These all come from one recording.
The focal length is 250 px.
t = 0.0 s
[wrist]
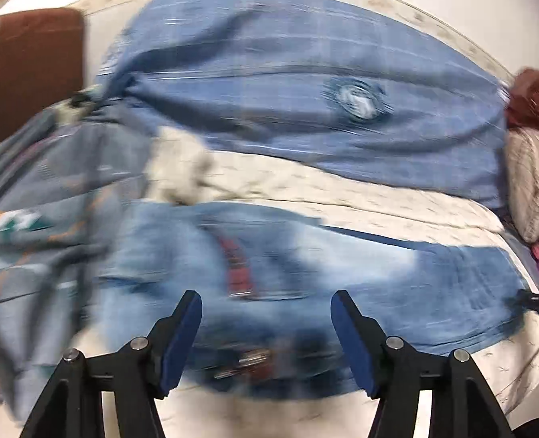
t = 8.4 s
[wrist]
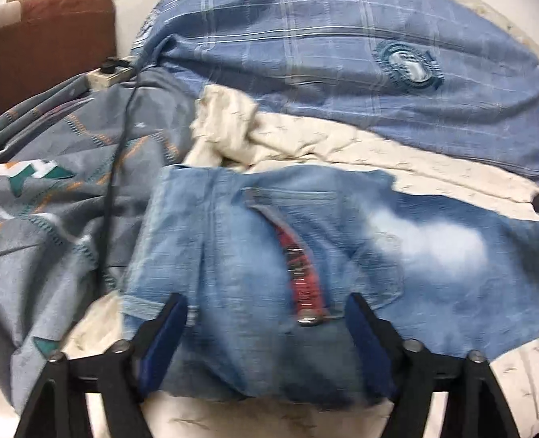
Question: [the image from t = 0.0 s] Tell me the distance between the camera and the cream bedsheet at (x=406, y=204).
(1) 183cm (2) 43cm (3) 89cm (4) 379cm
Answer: (2) 43cm

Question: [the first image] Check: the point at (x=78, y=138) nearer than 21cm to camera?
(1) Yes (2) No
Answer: (2) No

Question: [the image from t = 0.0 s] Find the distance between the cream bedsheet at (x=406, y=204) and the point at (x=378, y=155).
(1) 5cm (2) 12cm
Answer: (2) 12cm

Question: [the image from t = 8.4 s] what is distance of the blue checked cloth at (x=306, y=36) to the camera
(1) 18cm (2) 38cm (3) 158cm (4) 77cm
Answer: (2) 38cm

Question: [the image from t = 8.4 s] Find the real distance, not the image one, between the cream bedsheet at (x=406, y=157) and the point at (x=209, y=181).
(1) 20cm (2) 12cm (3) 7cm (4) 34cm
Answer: (4) 34cm

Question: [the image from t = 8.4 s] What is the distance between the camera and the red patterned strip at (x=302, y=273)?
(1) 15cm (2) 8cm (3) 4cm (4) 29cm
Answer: (1) 15cm

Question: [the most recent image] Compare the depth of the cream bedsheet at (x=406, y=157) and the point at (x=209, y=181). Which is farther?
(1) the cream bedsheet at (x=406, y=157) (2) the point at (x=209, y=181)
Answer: (1) the cream bedsheet at (x=406, y=157)

